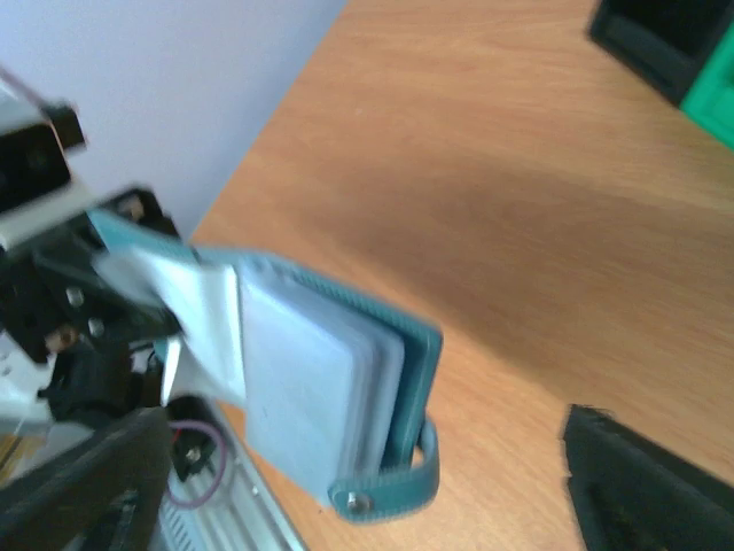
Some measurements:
Pick the nearer of the point at column 142, row 32 and the point at column 223, row 355. Answer: point at column 223, row 355
Pick the nearer of the point at column 705, row 323 and the point at column 29, row 269. Answer: point at column 29, row 269
Pick the nearer of the point at column 198, row 167 and the point at column 55, row 475. Answer: point at column 55, row 475
